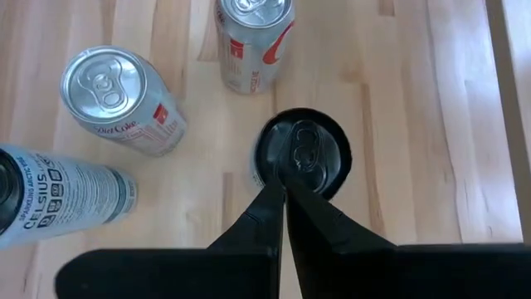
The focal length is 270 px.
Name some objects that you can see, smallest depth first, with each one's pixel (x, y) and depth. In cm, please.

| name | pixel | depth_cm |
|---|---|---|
| white Celsius can | [42, 195] | 14.1 |
| black top can | [308, 145] | 14.8 |
| silver Diet Coke can | [113, 92] | 17.6 |
| silver Diet Coke can | [253, 35] | 20.1 |

